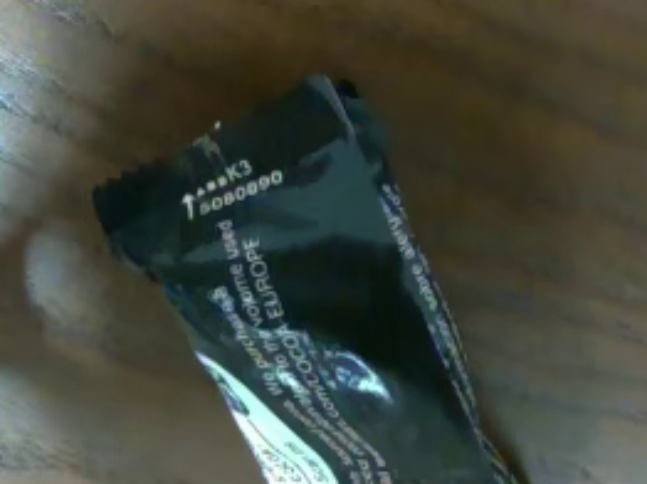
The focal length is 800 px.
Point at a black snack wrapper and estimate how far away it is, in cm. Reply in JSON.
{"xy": [260, 221], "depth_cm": 8.8}
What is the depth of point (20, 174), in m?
0.10
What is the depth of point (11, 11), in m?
0.10
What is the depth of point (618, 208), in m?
0.11
